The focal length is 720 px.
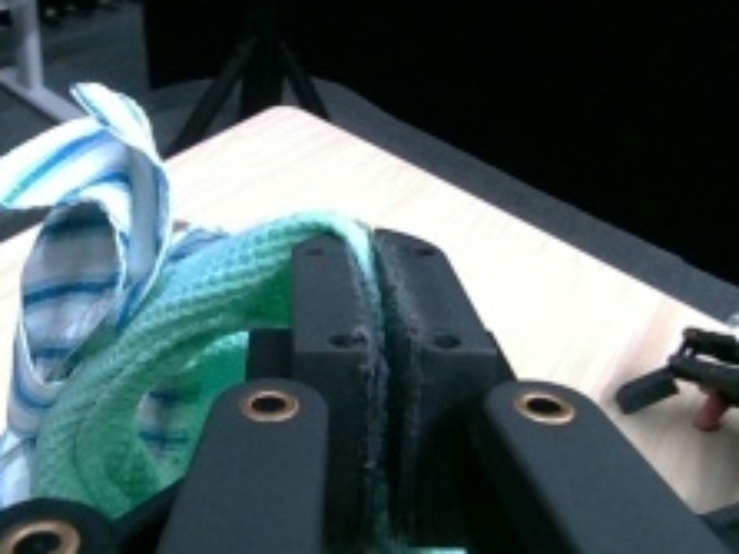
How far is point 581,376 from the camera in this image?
21.40 inches

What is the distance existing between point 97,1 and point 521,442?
2.632 meters

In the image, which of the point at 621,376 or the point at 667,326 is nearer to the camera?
the point at 621,376

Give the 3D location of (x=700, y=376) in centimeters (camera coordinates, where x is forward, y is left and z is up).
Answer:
(49.7, -21.6, -6.5)

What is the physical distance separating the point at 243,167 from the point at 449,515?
0.597 metres

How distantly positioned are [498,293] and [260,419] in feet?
1.761

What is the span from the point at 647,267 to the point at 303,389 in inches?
67.63

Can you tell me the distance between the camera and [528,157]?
3.812 ft

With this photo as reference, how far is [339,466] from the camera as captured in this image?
8.0cm

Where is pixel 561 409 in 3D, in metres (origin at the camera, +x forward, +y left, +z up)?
(0.075, -0.019, -0.013)

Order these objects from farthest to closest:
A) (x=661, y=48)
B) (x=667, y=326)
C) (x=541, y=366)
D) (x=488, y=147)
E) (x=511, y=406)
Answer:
1. (x=488, y=147)
2. (x=661, y=48)
3. (x=667, y=326)
4. (x=541, y=366)
5. (x=511, y=406)

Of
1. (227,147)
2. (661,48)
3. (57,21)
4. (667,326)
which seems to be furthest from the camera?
(57,21)

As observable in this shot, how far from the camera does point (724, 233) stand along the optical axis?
0.994m

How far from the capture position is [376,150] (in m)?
0.710

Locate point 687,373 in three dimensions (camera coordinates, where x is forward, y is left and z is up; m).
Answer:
(0.501, -0.209, -0.063)

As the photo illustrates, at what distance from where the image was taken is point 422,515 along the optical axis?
8.3 centimetres

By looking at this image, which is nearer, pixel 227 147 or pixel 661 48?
pixel 227 147

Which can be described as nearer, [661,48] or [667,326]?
[667,326]

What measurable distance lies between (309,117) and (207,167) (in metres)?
0.145

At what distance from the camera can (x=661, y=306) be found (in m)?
0.622

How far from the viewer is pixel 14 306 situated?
0.474 meters

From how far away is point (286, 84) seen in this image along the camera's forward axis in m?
1.840

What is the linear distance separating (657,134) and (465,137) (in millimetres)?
338
